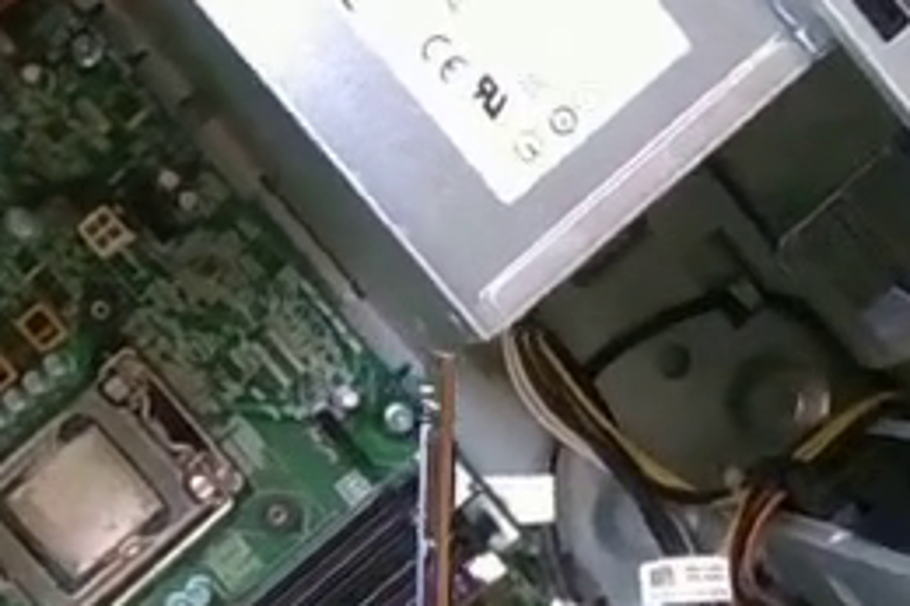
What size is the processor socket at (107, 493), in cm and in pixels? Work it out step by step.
Actual size ≈ 6.8 cm
Edge pixels: (12, 584), (190, 416)
Size in pixels = √((190 − 12)² + (584 − 416)²) = 245 px
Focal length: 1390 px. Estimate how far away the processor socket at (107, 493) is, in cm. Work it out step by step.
Depth = focal length × actual size / size in pixels = 1390 × 6.8 / 245 = 38.6 cm
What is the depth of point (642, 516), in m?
0.404
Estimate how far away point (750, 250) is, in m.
0.397
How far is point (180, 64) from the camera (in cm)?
36.9
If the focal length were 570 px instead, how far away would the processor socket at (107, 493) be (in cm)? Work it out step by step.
Depth = focal length × actual size / size in pixels = 570 × 6.8 / 245 = 15.8 cm
